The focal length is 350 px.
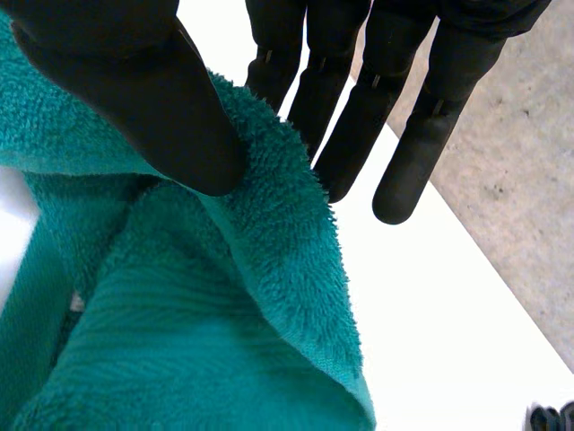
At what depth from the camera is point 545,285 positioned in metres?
0.529

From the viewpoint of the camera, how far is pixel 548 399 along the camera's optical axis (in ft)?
1.314

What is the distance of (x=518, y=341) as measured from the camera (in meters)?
0.443

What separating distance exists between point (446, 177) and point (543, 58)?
8.17 inches

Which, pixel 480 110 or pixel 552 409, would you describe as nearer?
pixel 552 409

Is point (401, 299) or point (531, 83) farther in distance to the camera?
point (531, 83)

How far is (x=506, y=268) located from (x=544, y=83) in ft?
0.918

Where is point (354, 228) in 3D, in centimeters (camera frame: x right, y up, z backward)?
(6.5, -1.5, -32.4)

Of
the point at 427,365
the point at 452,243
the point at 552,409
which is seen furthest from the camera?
the point at 452,243

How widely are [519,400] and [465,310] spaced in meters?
0.095

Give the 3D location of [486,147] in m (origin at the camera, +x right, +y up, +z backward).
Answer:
(0.317, 0.101, -0.549)

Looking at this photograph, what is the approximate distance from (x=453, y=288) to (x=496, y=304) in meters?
0.119

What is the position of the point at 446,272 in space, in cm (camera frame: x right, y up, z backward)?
(18.9, -7.0, -41.0)

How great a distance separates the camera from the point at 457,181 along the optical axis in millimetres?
581

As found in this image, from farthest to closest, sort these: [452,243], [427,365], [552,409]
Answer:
1. [452,243]
2. [552,409]
3. [427,365]

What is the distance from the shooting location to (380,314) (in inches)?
10.84

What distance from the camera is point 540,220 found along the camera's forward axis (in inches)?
20.50

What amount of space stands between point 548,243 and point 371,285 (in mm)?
394

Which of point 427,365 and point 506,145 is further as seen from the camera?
point 506,145

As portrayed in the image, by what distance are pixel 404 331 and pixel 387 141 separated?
36.2 cm

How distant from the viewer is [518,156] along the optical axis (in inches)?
20.68

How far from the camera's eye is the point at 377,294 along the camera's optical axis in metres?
0.288

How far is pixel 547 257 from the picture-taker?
522 millimetres
